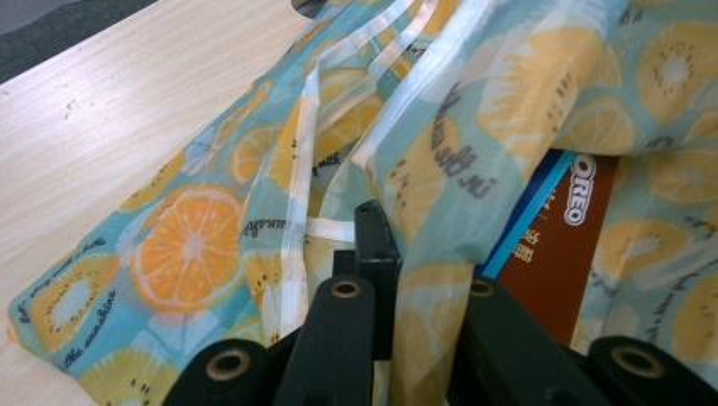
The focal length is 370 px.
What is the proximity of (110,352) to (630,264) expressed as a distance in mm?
215

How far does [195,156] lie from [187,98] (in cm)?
8.5

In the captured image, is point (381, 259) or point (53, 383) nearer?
point (381, 259)

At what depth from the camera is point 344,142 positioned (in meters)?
0.17

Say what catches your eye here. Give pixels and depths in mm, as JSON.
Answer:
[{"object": "Oreo box", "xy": [549, 254], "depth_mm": 160}]

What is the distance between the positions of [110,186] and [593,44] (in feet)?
0.80

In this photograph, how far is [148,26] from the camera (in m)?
0.27

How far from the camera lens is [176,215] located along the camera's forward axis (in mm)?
155

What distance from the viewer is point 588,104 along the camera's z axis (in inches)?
5.29

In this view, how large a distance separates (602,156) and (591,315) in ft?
0.24

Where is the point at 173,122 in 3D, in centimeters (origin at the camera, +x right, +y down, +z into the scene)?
(-12.0, -5.2, 23.7)

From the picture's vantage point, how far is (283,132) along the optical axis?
15.8 cm

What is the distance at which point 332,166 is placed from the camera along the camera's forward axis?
16.9 cm

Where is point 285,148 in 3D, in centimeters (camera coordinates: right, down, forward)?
(-3.0, -2.3, 15.1)

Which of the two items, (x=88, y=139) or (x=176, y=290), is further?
(x=88, y=139)

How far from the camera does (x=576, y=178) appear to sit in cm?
16.6

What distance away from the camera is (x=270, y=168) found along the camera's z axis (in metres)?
0.15

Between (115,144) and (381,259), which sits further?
(115,144)
